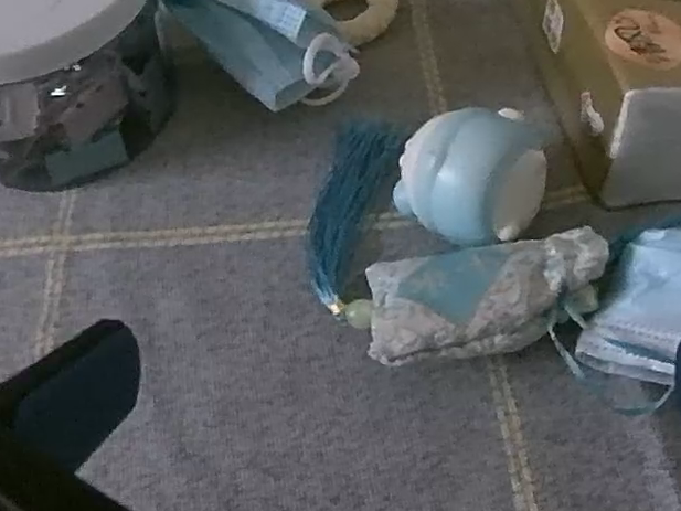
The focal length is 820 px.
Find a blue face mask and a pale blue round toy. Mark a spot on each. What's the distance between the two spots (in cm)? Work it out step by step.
Blue face mask: pixel (286, 53), depth ≈ 29.7 cm
Pale blue round toy: pixel (470, 167), depth ≈ 25.6 cm
Gap in the image plane ≈ 7.5 cm
Depth gap = 29.7 − 25.6 = 4.1 cm
Straight-line distance = √(gap in the image plane² + depth gap²) = √(7.5² + 4.1²) = 8.5 cm
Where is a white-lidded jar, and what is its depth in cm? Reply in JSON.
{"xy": [34, 38], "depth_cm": 25.4}
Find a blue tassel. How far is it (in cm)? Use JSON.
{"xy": [365, 152], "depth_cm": 31.4}
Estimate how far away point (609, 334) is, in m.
0.244
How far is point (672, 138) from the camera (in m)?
0.276
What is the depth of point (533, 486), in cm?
22.4
